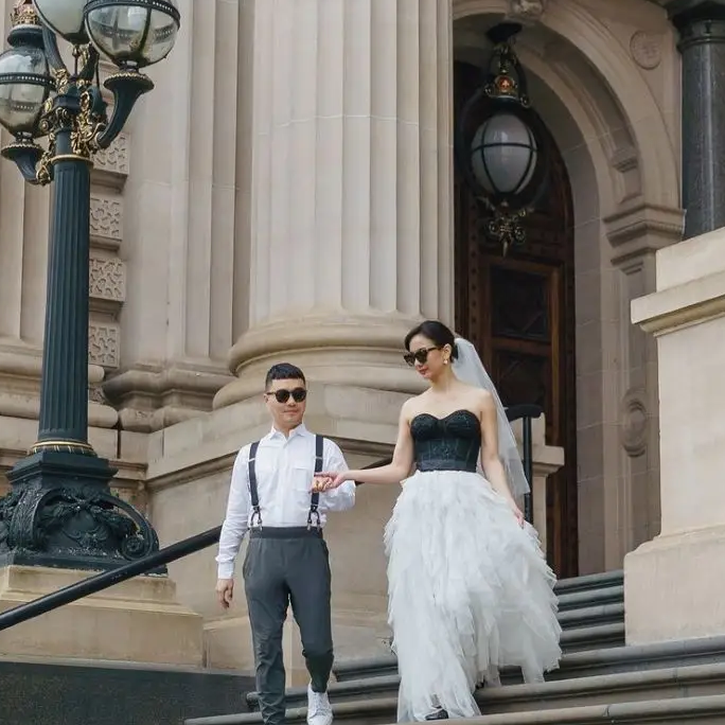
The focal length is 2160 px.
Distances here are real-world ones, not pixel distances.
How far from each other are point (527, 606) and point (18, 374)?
17.9ft

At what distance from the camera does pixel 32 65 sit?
11.7 m

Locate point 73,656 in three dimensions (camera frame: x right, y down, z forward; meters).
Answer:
(-1.47, 1.50, 11.07)

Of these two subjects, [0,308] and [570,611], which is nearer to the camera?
[570,611]

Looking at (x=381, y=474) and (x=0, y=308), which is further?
(x=0, y=308)

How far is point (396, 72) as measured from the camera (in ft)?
43.8

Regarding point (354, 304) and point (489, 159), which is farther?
point (489, 159)

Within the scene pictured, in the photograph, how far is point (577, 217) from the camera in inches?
739

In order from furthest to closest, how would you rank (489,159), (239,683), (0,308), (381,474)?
(489,159) > (0,308) > (239,683) > (381,474)

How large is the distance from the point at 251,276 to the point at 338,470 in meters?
3.96

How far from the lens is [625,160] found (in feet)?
60.8

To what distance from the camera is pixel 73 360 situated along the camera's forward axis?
440 inches

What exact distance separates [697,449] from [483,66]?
9.50 metres

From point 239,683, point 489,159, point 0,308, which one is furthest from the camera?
point 489,159

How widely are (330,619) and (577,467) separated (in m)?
8.45

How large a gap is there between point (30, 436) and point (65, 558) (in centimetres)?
268

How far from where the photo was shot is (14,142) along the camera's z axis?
12.6 metres

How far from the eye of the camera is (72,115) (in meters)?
11.3

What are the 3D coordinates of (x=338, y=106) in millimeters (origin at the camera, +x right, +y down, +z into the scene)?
(-146, -1565, 13178)

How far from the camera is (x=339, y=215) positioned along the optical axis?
513 inches

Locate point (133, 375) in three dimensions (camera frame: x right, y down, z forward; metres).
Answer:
(-1.51, 0.09, 14.22)

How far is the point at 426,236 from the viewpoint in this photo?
13232 mm

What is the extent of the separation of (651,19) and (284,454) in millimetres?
9965
